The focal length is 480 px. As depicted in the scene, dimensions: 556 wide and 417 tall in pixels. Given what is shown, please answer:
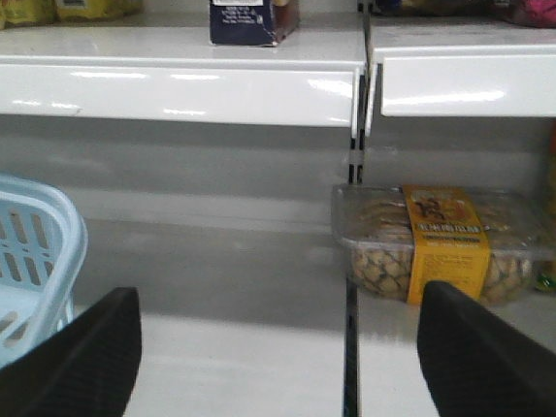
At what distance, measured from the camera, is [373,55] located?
237 millimetres

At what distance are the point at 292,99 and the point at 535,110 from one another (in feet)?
0.379

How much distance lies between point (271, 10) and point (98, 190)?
20.03 inches

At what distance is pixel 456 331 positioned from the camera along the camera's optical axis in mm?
94

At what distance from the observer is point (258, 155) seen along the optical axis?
0.643m

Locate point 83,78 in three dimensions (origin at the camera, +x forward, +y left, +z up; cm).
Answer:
(26.8, 10.8, 7.3)

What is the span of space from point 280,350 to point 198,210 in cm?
28.4

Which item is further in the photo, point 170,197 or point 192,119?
point 170,197

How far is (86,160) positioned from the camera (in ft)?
2.279

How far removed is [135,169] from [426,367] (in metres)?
0.633

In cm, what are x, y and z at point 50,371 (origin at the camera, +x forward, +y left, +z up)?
(7.7, 3.6, -2.6)

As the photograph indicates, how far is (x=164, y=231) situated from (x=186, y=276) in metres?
0.127

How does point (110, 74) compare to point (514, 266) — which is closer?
point (110, 74)

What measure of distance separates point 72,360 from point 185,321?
0.455m

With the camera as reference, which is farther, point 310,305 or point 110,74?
point 310,305

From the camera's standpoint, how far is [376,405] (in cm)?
41.6

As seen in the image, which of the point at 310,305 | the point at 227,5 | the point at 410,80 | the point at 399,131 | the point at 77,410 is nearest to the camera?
the point at 77,410

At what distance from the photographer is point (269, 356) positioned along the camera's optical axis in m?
0.471

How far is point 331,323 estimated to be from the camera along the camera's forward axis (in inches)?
20.26

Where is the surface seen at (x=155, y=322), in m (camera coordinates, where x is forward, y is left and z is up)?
(0.522, 0.132, -0.123)

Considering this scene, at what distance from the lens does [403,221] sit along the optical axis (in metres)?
0.524

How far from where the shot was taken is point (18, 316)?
0.451 m

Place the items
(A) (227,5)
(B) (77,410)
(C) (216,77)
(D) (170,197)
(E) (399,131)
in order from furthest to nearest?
(D) (170,197), (E) (399,131), (A) (227,5), (C) (216,77), (B) (77,410)
